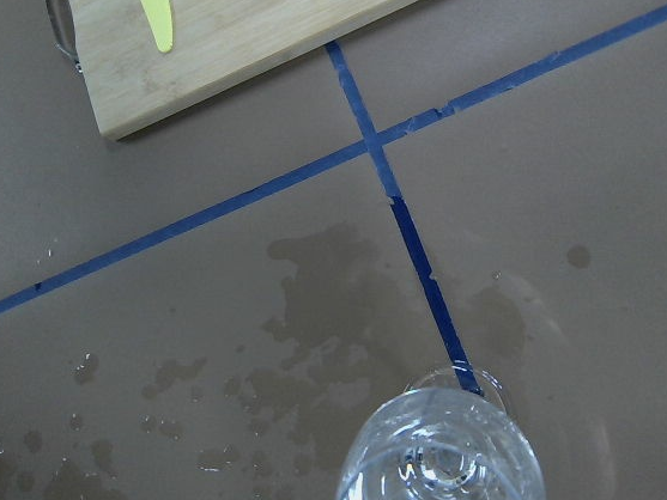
distance between the surface at (237,437) and the surface at (13,297): 21.7 cm
depth order the surface at (13,297) vs the surface at (423,152) - farther: the surface at (13,297)
the surface at (272,270) depth estimate: 39.8 cm
distance from the surface at (272,270) to the surface at (489,223): 15.4 cm
camera range to the surface at (237,437): 39.2 cm
the surface at (423,152) to the surface at (551,241) straight line: 10.3 cm
camera-to-surface at (489,223) distance: 36.4 cm
range to the surface at (236,385): 39.6 cm
